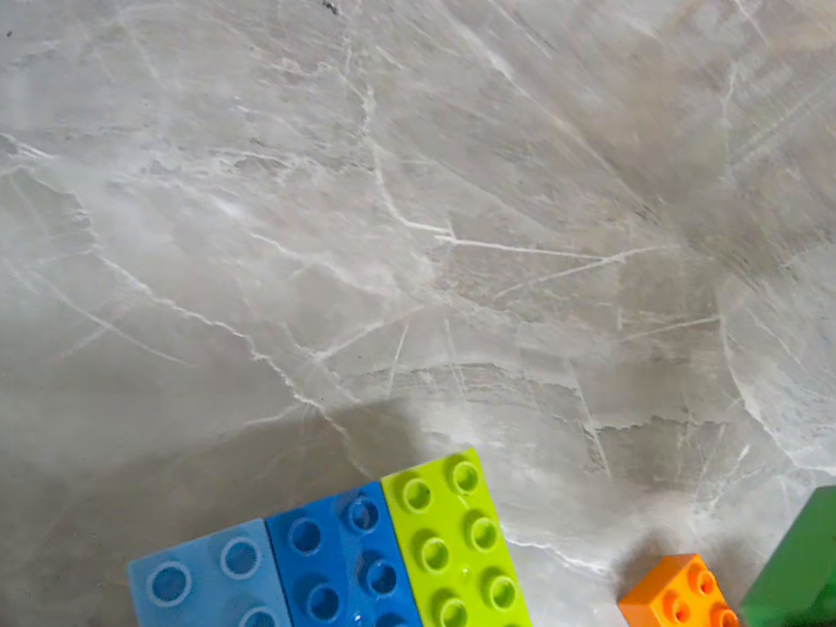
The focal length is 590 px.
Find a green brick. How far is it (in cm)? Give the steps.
Pixel: (468, 593)
Edges: (415, 600), (515, 569)
Size in the image = sqrt((515 - 415)**2 + (600 - 569)**2) = 105 px
True size ~ 3.1 cm
Depth = focal length * true size / size in the image = 590 * 3.1 / 105 = 17.4 cm
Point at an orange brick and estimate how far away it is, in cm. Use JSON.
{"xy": [679, 615], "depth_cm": 22.1}
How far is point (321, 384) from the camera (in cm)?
20.7
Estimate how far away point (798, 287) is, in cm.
33.7
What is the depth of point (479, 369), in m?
0.235
